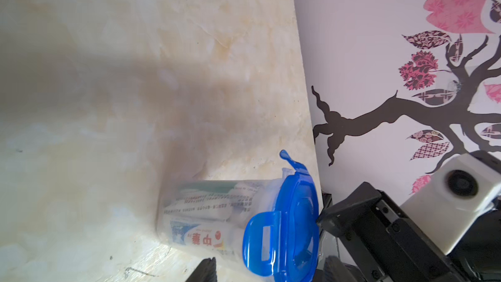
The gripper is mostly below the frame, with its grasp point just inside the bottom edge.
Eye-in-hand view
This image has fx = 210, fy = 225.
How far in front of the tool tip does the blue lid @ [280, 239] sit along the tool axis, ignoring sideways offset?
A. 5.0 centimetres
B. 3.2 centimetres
B.
